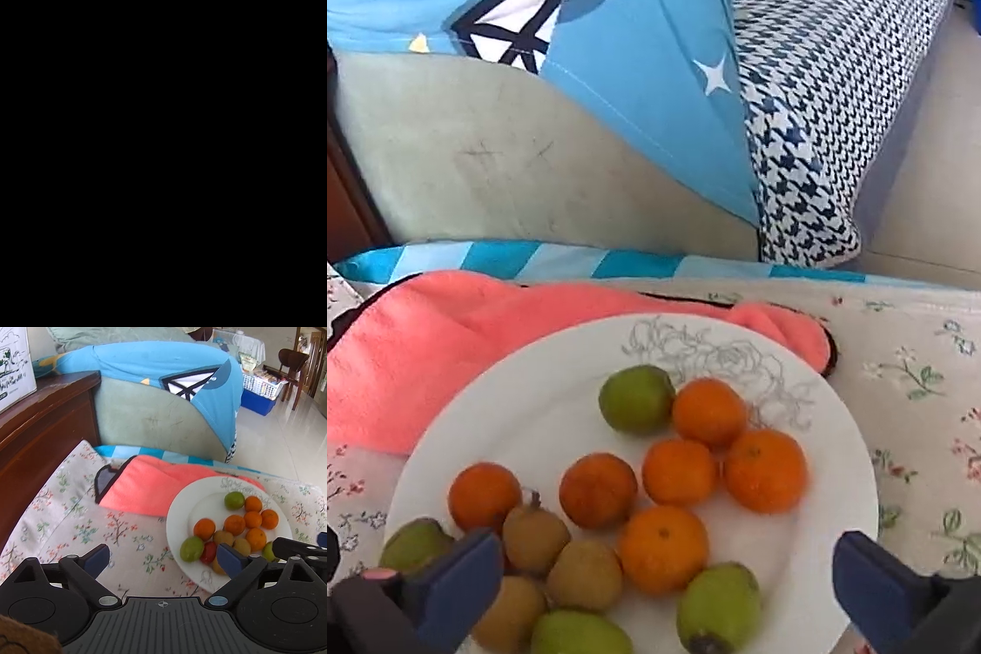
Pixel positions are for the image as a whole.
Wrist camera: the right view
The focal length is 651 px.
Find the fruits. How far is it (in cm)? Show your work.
Location: (665, 499)
Edges: (641, 468), (719, 478)
Size in the image = √((719 - 641)² + (478 - 468)²) = 79 px
Actual size ≈ 3.0 cm
Depth = focal length · actual size / size in the image = 651 · 3.0 / 79 = 24.7 cm
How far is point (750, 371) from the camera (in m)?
0.290
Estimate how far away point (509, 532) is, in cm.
24.4
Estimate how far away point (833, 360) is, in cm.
30.0
